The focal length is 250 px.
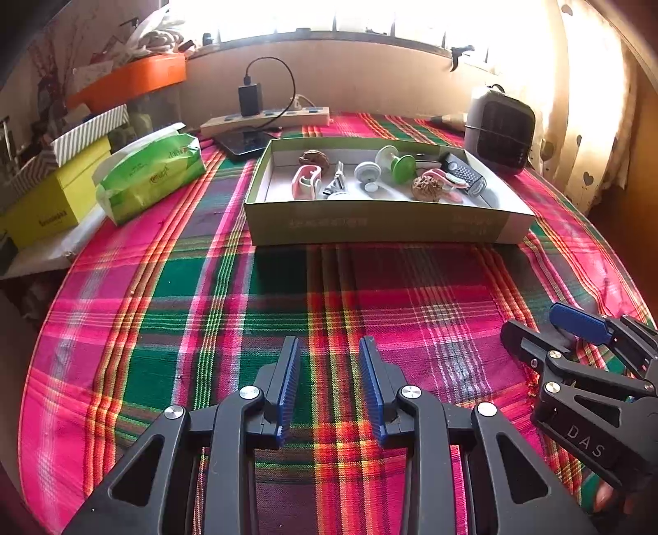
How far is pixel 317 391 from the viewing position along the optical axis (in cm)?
11.4

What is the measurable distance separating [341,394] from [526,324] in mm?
136

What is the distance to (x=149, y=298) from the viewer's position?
147mm

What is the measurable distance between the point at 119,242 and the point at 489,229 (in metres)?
0.34

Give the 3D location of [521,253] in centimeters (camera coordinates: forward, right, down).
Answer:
(18.4, 17.8, -2.5)

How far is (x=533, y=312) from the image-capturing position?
0.14 metres

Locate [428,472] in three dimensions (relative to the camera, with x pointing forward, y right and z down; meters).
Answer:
(0.044, 0.024, 0.046)

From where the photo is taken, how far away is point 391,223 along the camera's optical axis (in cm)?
16.9

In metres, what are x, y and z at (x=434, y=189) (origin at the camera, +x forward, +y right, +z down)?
(0.205, 0.095, -0.081)

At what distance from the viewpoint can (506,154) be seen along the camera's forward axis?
0.930 ft

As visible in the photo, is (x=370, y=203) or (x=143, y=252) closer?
(x=370, y=203)

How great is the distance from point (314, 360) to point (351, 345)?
21 millimetres

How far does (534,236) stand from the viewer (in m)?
0.20

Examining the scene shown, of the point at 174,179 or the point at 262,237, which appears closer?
the point at 262,237

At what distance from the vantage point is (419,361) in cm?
12.4

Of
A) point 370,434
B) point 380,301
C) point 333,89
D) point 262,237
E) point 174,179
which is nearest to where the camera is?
point 370,434

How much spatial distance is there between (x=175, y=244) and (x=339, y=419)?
18.2 cm

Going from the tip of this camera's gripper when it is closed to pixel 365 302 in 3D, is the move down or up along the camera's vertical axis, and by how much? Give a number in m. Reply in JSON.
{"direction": "up", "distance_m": 0.021}

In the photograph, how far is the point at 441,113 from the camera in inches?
20.54

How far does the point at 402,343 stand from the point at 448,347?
0.092ft

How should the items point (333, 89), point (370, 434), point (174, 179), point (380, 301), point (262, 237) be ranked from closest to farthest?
point (370, 434), point (380, 301), point (262, 237), point (174, 179), point (333, 89)

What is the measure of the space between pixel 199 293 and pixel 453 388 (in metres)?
0.16

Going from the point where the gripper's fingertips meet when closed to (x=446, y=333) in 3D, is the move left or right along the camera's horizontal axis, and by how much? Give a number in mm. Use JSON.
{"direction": "right", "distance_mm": 69}

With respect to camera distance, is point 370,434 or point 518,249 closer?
point 370,434

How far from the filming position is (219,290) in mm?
154

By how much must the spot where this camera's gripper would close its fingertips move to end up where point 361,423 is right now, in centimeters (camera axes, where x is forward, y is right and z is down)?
(-2.7, 1.5, 3.1)

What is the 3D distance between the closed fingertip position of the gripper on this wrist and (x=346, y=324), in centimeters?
1.6
